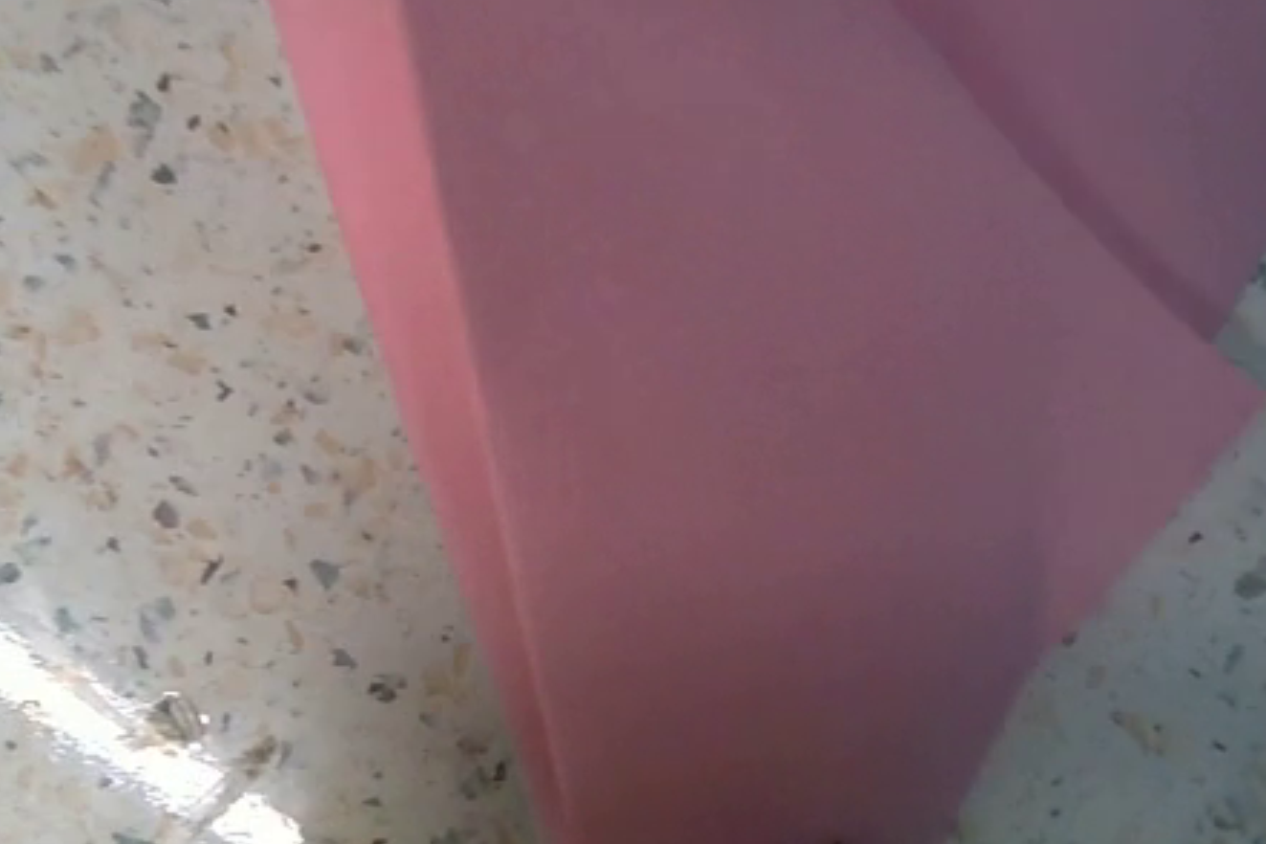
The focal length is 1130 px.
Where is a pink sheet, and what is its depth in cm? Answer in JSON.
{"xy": [793, 409], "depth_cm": 10.3}
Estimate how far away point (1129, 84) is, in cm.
10.2
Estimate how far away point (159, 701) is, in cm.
11.0
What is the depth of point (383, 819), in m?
0.109
